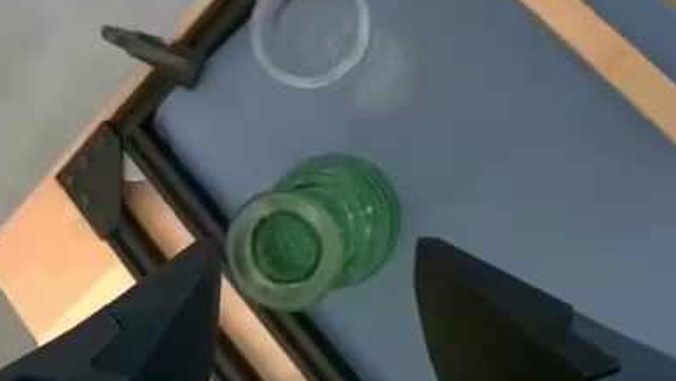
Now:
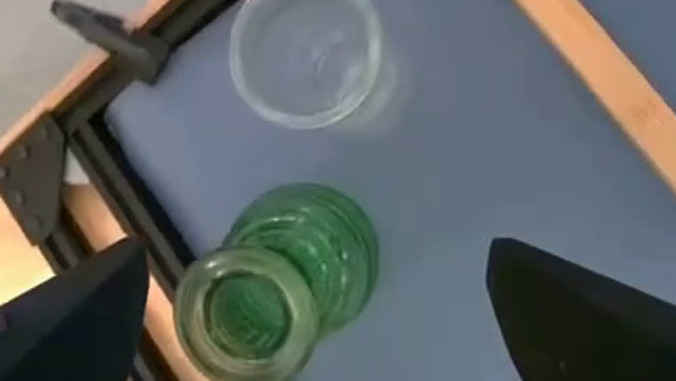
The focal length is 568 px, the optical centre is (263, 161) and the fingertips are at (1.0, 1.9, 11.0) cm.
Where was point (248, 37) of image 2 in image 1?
[267, 23]
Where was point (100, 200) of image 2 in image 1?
[155, 192]
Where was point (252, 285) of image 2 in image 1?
[290, 223]
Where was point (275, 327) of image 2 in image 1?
[309, 257]
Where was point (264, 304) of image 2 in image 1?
[300, 238]
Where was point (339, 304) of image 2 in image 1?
[366, 252]
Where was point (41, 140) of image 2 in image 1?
[100, 148]
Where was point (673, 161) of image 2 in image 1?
[648, 98]
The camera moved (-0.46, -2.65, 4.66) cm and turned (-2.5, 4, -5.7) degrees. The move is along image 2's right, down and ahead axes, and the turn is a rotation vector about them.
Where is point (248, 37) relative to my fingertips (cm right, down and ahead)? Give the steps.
Same point in image 1: (267, 23)
Lens distortion: small
Corrected for the turn = (267, 23) rotated by (2.5, -4, 5.7) degrees = (242, -5)
Disparity in y = -5 - 37 = -42 px
Pixels from centre = -5 - 161 = -166 px
Depth = (focal length * move down - pixels from centre * move ahead) / disparity = (568 * (-2.65) - (-166) * 4.66) / (-42) = (-1505.2 - (-773.56)) / (-42) = -731.64 / (-42) = 17.4 cm
Right of the camera = (x - centre x) * depth / focal length = (248 - 263) * 17.4 / 568 = -0.5 cm
Down from the camera = (y - centre y) * depth / focal length = (37 - 161) * 17.4 / 568 = -3.8 cm
Offset = (right, down, depth) - fingertips = (-0.5, -3.8, 17.4) - (1.0, 1.9, 11.0) = (-1.5, -5.7, 6.4) cm
Between the fingers? no
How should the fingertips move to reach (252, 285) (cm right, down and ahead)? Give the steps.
Same point in image 1: (290, 223)
Lens distortion: small
Corrected for the turn = (290, 223) rotated by (2.5, -4, 5.7) degrees = (245, 198)
Disparity in y = 198 - 285 = -87 px
Pixels from centre = 198 - 161 = 37 px
Depth = (focal length * move down - pixels from centre * move ahead) / disparity = (568 * (-2.65) - 37 * 4.66) / (-87) = (-1505.2 - 172.42) / (-87) = -1677.62 / (-87) = 19.3 cm
Right of the camera = (x - centre x) * depth / focal length = (252 - 263) * 19.3 / 568 = -0.4 cm
Down from the camera = (y - centre y) * depth / focal length = (285 - 161) * 19.3 / 568 = 4.2 cm
Offset = (right, down, depth) - fingertips = (-0.4, 4.2, 19.3) - (1.0, 1.9, 11.0) = (-1.4, 2.3, 8.3) cm
Between the fingers? no
